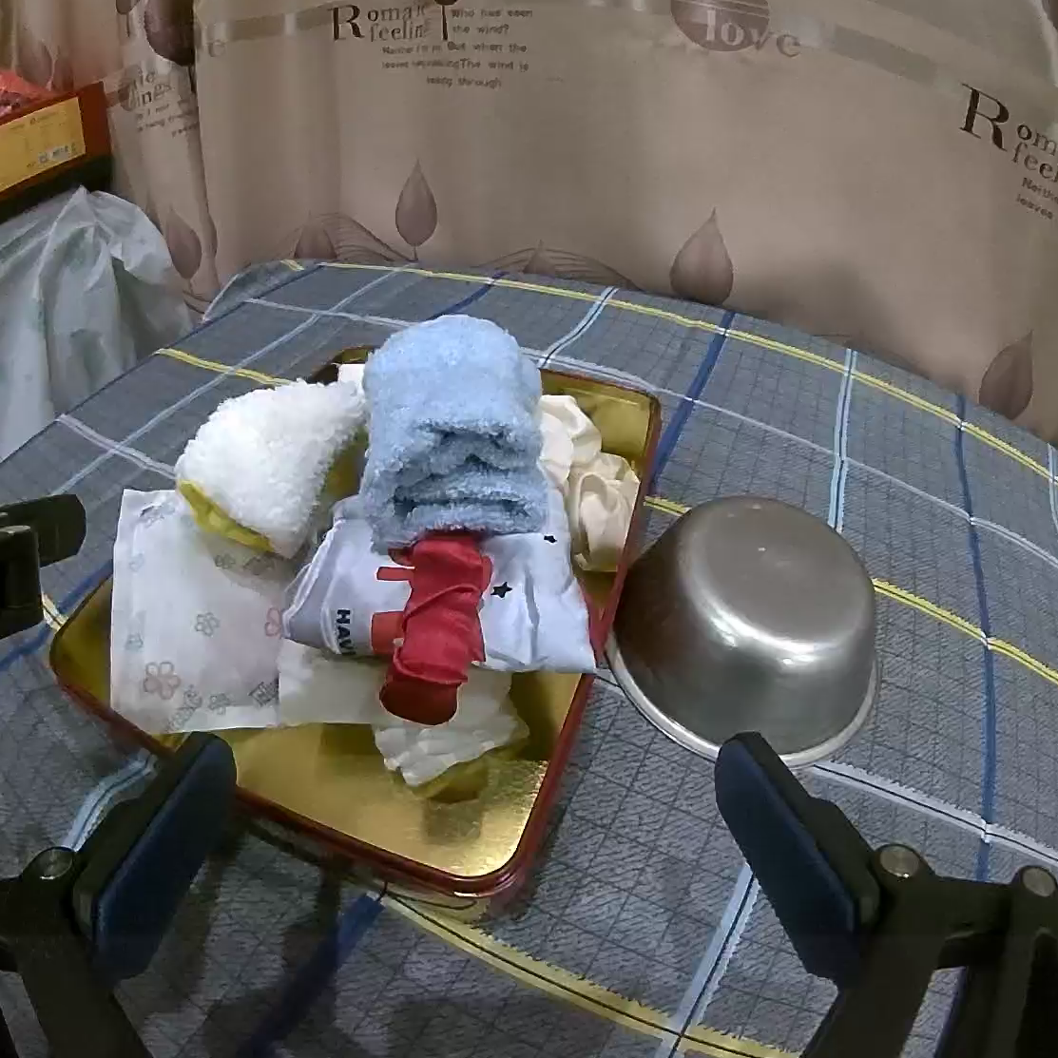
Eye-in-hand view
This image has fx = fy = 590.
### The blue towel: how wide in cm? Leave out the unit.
4.9

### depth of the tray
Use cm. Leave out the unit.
17.3

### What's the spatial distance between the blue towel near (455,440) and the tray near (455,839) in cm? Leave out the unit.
12.3

